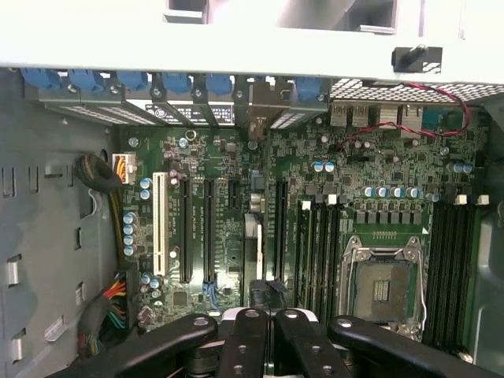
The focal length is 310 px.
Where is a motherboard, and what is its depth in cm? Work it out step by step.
Pixel: (310, 208)
Edge pixels: (124, 215), (475, 225)
Apparent size = √((475 - 124)² + (225 - 215)²) = 351 px
True size ≈ 30.9 cm
Depth = focal length × true size / apparent size = 310 × 30.9 / 351 = 27.3 cm
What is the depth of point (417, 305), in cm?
28.5
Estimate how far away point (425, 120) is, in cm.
26.3
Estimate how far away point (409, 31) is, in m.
0.281
